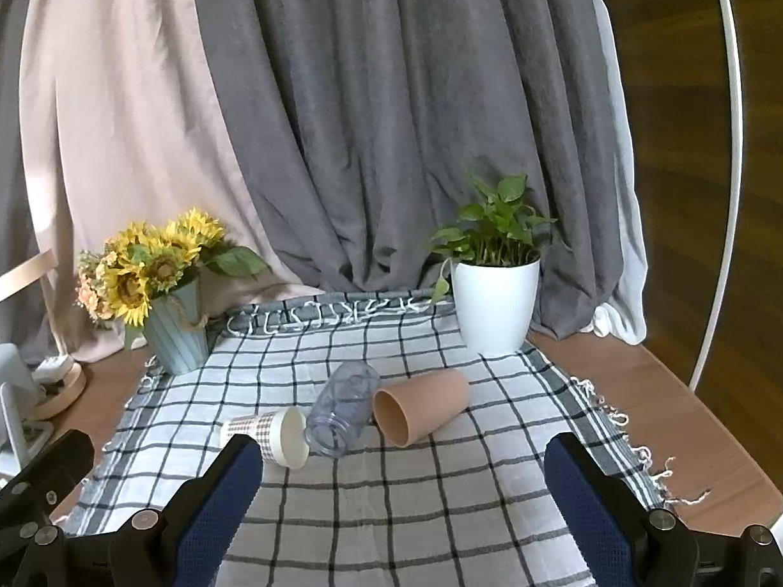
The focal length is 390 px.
**Stitching this image onto the left end of a panorama, would the sunflower pot at (x=174, y=325) sit nearer the stitch line than the far edge?**
no

**If someone meant to list the paper cup at (x=277, y=432) and the tan cup at (x=409, y=409) from left to right but mistakenly went right to left, which would they name first, the tan cup at (x=409, y=409) or the paper cup at (x=277, y=432)?**
the tan cup

**Someone sharing the camera's viewpoint is told to glance toward the sunflower pot at (x=174, y=325). With 12 o'clock straight ahead, should they glance nearer 3 o'clock or 9 o'clock?**
9 o'clock

